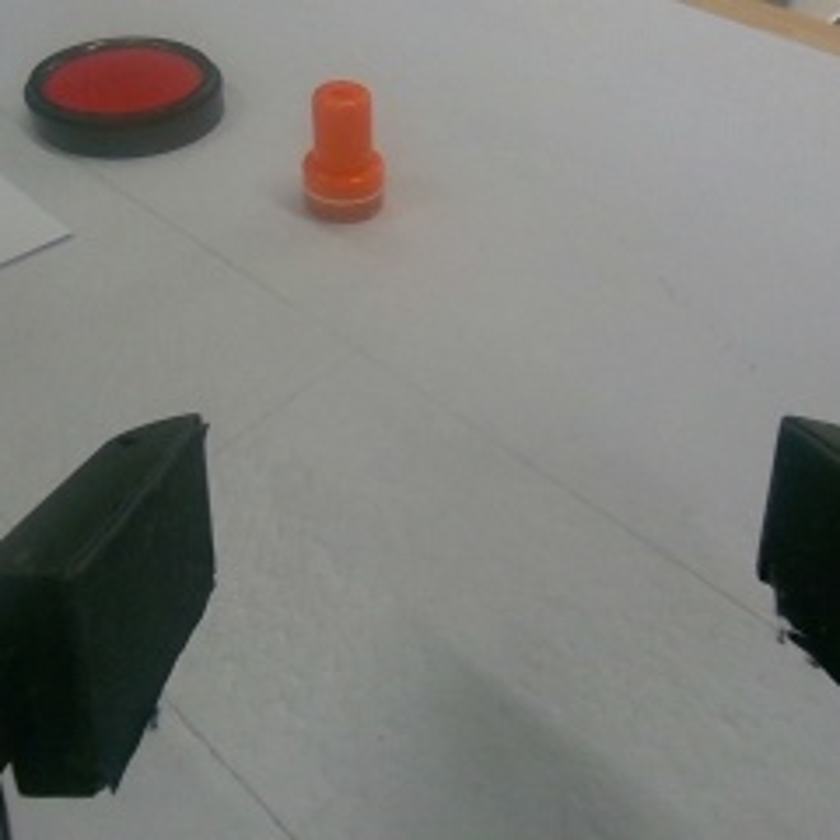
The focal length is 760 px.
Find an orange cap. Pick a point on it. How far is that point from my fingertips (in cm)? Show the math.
Where the fingertips would meet: at (478, 463), depth ≈ 11.2 cm
Orange cap: at (344, 166), depth ≈ 23.3 cm
Forward = object depth - fingertip depth = 23.3 - 11.2 = 12.1 cm
Right of the fingertips ≈ -3.1 cm
Down from the fingertips ≈ -8.4 cm
Straight-line distance = sqrt(forward^2 + right^2 + down^2) = sqrt(12.1^2 + (-3.1)^2 + (-8.4)^2) = 15.1 cm
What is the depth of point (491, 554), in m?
0.17
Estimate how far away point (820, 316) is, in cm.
22.5
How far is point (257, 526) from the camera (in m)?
0.17
